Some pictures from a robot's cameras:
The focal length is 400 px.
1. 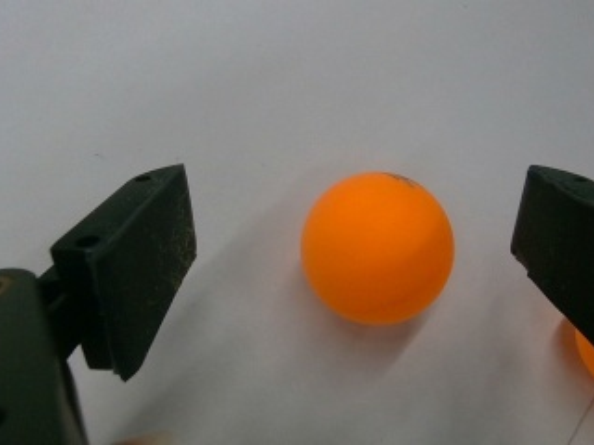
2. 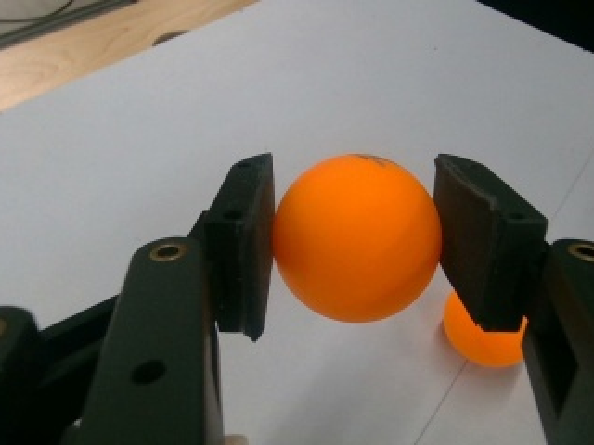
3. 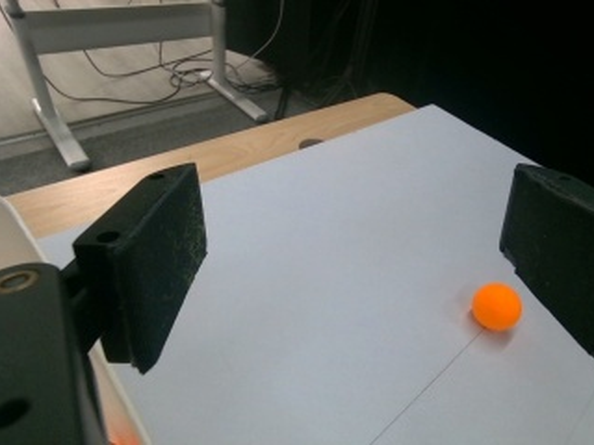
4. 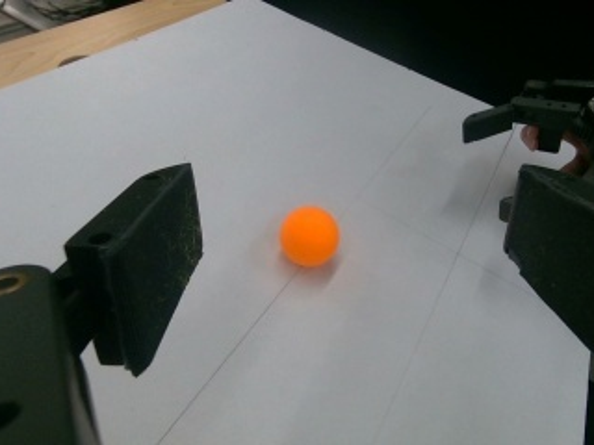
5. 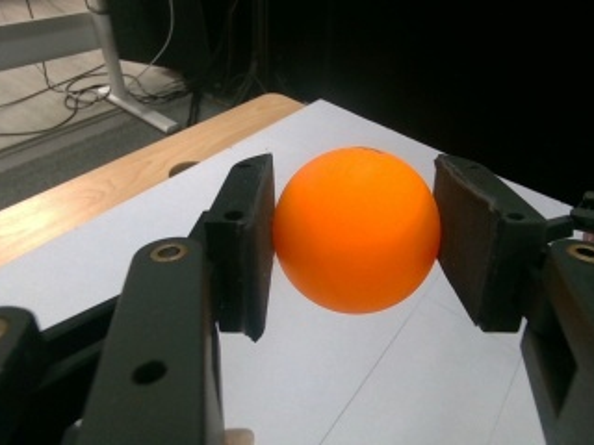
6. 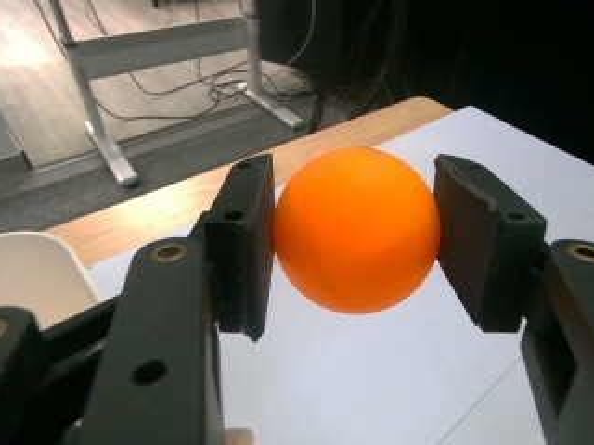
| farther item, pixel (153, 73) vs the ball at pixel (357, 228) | pixel (153, 73) |
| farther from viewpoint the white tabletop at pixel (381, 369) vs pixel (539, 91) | pixel (539, 91) |
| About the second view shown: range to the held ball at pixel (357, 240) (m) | 0.085 |
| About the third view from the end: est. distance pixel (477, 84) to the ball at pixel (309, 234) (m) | 0.871 |
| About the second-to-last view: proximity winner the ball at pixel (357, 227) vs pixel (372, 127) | ball at pixel (357, 227) |
